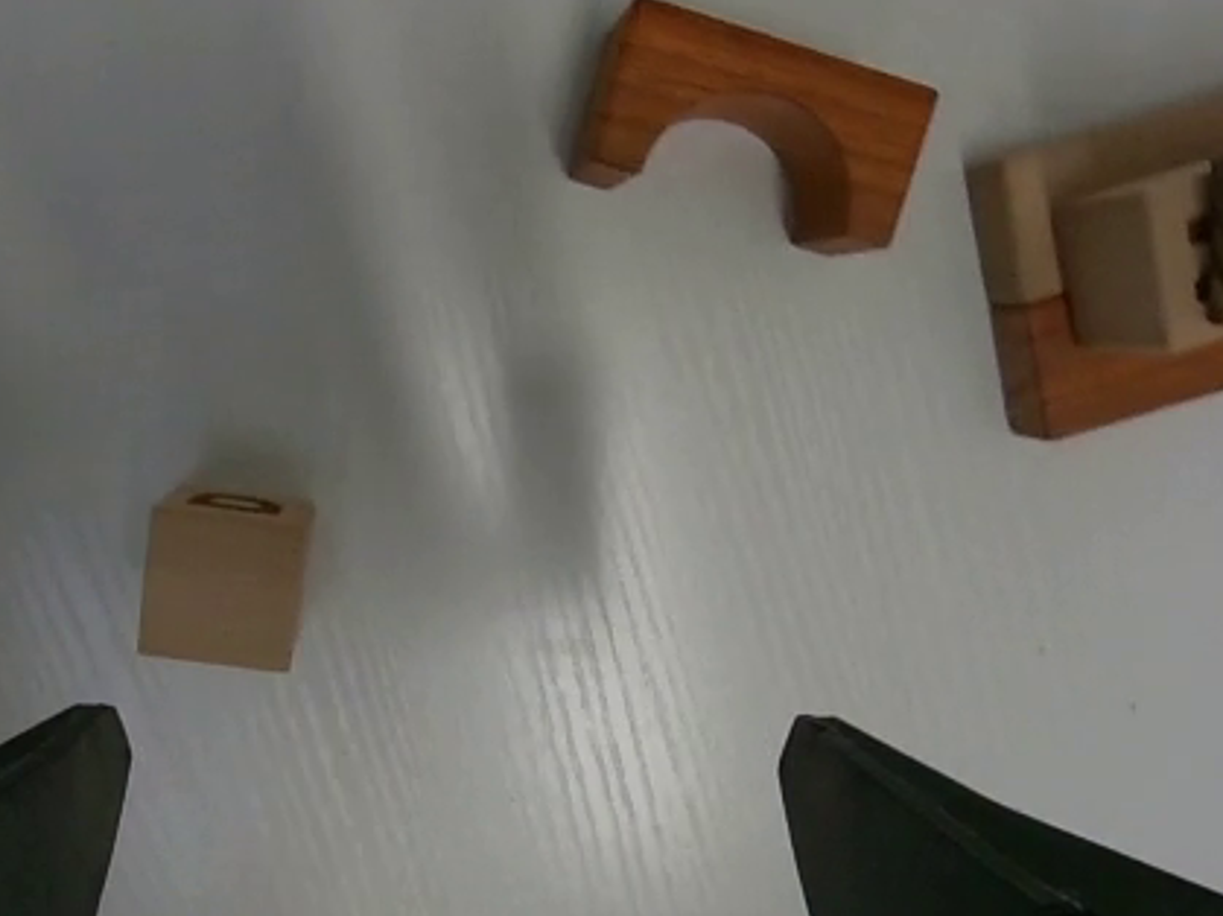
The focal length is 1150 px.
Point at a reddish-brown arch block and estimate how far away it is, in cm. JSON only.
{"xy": [842, 123], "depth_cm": 20.9}
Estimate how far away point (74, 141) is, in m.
0.228
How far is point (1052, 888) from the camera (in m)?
0.088
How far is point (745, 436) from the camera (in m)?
0.250
